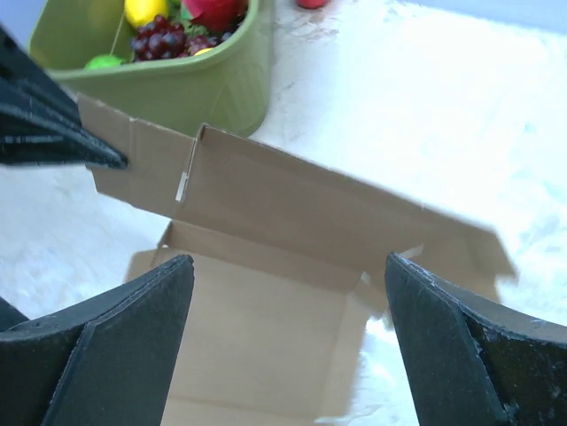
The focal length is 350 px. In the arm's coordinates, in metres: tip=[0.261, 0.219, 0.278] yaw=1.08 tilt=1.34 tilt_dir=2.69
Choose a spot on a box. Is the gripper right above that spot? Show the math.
Box: pixel (290, 239)
Spot straight below the gripper: (327, 339)
Gap right in the picture ≈ -0.022 m
Gap up in the picture ≈ 0.068 m
Picture right, in the arm's axes = (cos(yaw), sin(yaw)) = (cos(1.08), sin(1.08)) = (0.471, 0.882)
Picture up, in the arm's axes = (-sin(yaw), cos(yaw)) = (-0.882, 0.471)
Move = gap right × picture right + gap up × picture up = -0.022 × (0.471, 0.882) + 0.068 × (-0.882, 0.471) = (-0.070, 0.013) m
Target = tip + move = (0.261, 0.219) + (-0.070, 0.013) = (0.191, 0.232) m
Length of the move = √((-0.070)² + 0.013²) = 0.071 m
Lined up (within 0.02 m)? 0.071 ≥ 0.02, so no
